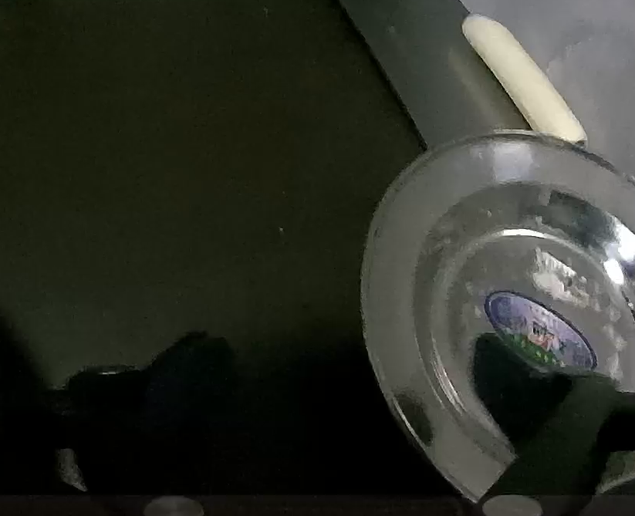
Question: What is the distance between the camera and the cream cylindrical handle in cm? Don't use digits.
Answer: Twenty-eight centimetres.

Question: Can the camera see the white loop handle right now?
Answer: Nope.

Question: Please tell me the depth of the dark table at [106, 153] as seen from the camera. (Unit: cm) Don't use digits.
Answer: Twenty-two centimetres.

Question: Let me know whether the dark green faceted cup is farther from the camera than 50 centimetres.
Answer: Can't see any dark green faceted cup.

